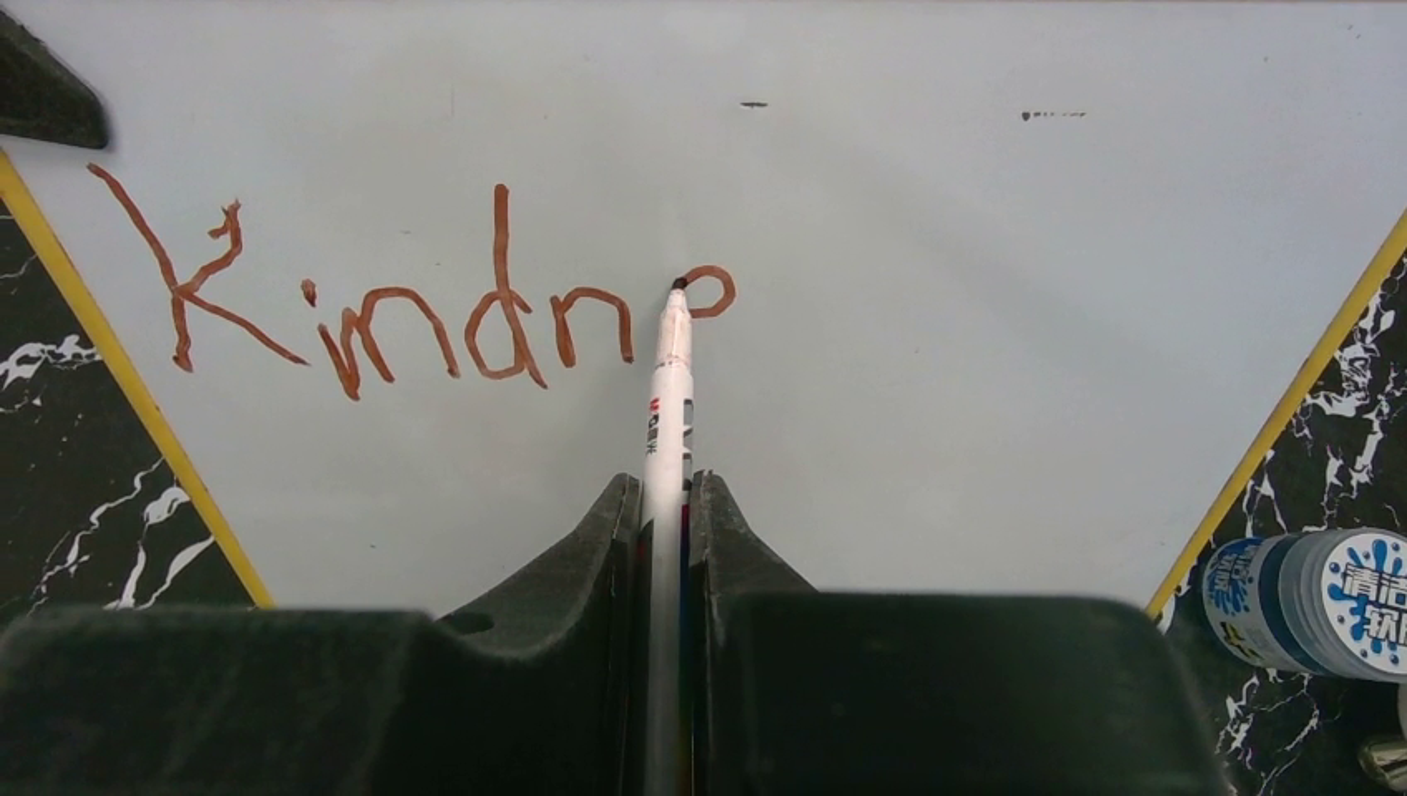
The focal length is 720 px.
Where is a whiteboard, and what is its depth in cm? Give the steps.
Pixel: (1042, 208)
Edge pixels: (101, 305), (1336, 308)
Apparent size = √((1336 − 101)² + (308 − 305)²) = 1235 px
True size ≈ 33.7 cm
Depth = focal length × true size ÷ apparent size = 720 × 33.7 ÷ 1235 = 19.6 cm
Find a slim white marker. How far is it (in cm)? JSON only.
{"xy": [671, 382], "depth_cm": 16.0}
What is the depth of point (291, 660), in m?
0.03
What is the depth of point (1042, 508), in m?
0.24
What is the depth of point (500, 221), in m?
0.18
